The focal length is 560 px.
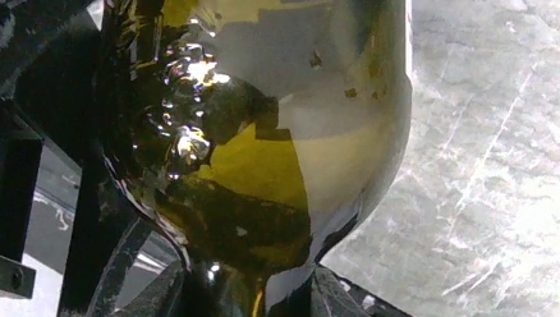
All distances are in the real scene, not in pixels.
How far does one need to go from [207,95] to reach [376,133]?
0.035 metres

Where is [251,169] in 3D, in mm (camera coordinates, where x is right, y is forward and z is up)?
(-6, 107, -2)

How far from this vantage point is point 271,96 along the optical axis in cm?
10.7

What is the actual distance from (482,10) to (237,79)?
0.772 feet

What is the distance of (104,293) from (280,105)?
3.10 inches

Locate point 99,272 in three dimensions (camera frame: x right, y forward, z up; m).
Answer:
(-0.049, 0.146, -0.031)

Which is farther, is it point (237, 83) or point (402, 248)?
point (402, 248)

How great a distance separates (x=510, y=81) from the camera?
0.305 metres

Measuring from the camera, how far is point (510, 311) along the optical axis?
0.332 metres

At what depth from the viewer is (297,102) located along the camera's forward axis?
0.108m

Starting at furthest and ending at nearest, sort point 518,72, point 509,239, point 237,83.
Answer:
point 509,239, point 518,72, point 237,83

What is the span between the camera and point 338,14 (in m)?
0.110

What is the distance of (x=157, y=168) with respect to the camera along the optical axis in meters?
0.110

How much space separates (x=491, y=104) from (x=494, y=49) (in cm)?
2.9

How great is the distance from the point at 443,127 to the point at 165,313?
251mm

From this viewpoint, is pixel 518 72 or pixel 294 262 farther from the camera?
pixel 518 72

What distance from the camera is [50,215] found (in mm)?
411

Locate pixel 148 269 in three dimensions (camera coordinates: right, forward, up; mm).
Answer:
(-95, 397, -80)

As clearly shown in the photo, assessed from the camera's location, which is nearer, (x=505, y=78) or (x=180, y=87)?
(x=180, y=87)

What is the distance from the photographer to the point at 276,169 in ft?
0.352

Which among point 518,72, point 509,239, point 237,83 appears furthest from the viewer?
point 509,239

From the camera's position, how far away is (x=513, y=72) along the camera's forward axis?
0.304 m

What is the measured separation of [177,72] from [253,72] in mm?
15
